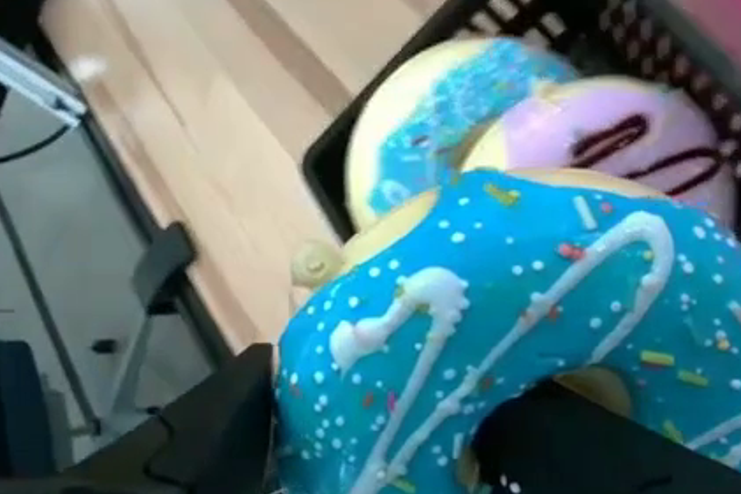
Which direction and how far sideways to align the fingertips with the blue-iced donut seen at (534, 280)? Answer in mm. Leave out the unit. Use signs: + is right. 18
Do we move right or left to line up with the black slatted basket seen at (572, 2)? right
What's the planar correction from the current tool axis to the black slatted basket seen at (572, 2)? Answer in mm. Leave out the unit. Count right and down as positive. [67, -73]
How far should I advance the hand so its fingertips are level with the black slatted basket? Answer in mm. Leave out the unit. 96
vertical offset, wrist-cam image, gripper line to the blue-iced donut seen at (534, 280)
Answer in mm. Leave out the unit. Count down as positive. -28
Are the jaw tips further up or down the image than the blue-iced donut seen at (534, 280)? down
